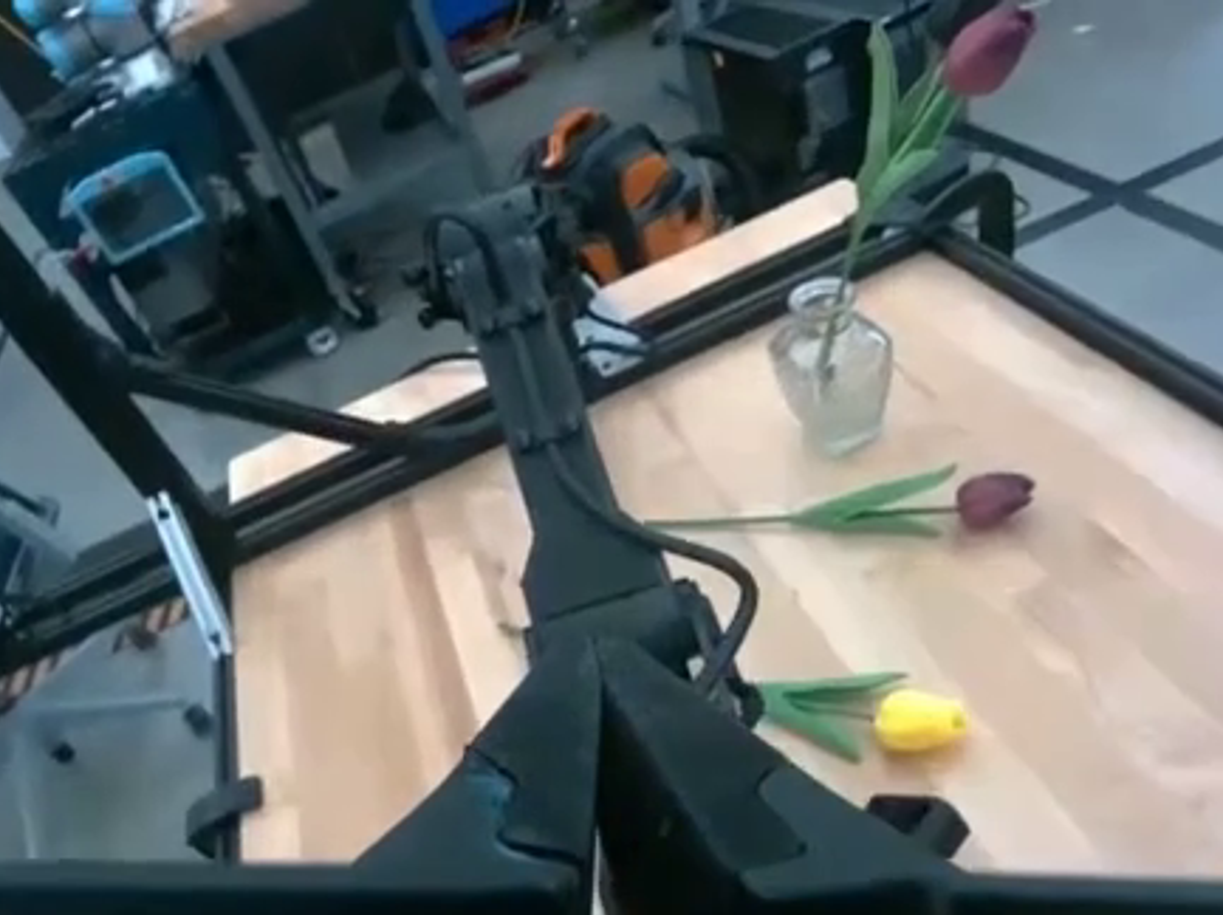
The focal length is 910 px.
Prompt: Is the width of the vase seen at x=837, y=385 above 2 inches?
Response: Yep

